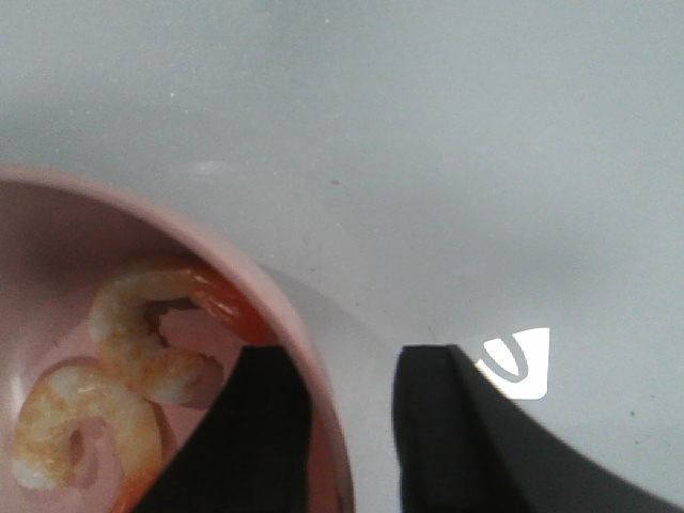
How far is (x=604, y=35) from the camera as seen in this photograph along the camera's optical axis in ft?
0.484

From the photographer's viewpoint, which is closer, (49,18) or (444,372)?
(444,372)

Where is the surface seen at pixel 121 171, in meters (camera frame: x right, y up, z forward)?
(-0.068, 0.023, 0.166)

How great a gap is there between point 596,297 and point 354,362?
75mm

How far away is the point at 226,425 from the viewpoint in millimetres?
101

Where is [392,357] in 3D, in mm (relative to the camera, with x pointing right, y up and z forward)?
(17, -35, 165)

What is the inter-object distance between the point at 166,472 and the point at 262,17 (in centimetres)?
12.4

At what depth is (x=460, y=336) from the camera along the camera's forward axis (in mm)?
162

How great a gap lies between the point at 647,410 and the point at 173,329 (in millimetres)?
144

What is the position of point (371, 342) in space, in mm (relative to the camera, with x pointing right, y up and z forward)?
(10, -31, 165)

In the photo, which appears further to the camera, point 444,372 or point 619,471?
point 619,471

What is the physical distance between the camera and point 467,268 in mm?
159

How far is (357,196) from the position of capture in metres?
0.159

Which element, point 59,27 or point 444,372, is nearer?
point 444,372

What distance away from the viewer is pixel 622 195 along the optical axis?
0.152 meters

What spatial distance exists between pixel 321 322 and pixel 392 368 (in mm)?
27

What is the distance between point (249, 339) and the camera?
15.4 cm

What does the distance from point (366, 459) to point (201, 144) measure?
0.368ft

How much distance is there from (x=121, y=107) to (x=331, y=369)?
104 millimetres

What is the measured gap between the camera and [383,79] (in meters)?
0.154

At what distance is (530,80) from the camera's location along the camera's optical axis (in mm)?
151
